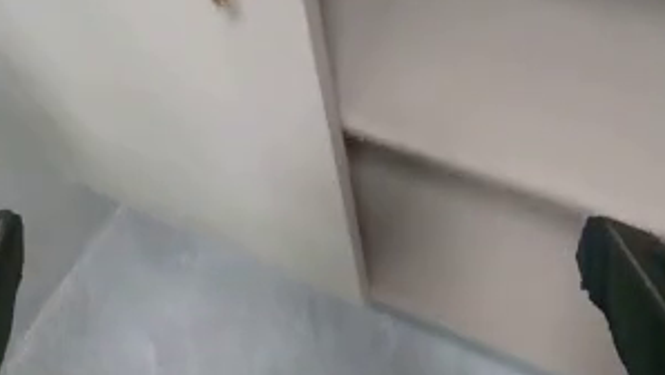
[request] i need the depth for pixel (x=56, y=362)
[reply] 95.3 cm.
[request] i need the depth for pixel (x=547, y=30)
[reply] 61.0 cm.
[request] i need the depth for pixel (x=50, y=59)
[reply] 68.5 cm.
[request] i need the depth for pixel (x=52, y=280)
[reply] 100.7 cm.
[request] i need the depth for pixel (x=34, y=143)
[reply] 88.2 cm.
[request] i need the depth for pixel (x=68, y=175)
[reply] 95.4 cm.
